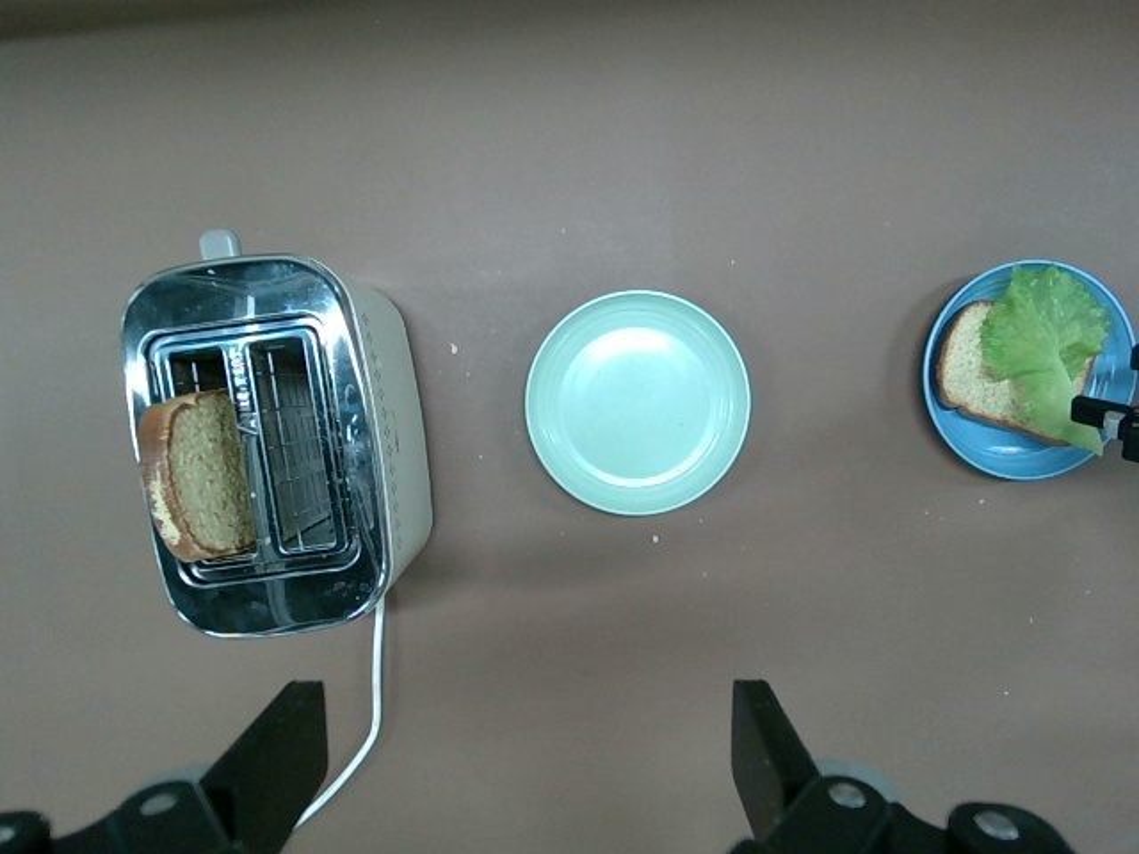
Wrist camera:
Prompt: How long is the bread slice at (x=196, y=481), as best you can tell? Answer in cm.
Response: 10.1 centimeters

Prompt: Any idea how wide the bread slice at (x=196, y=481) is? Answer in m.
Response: 0.063 meters

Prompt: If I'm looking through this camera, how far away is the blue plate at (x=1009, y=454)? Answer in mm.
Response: 632 millimeters

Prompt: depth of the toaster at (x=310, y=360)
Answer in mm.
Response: 437 millimeters

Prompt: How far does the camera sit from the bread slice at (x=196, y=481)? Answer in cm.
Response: 41.9 centimeters

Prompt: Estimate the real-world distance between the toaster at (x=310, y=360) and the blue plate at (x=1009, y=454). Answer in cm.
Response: 60.6 centimeters

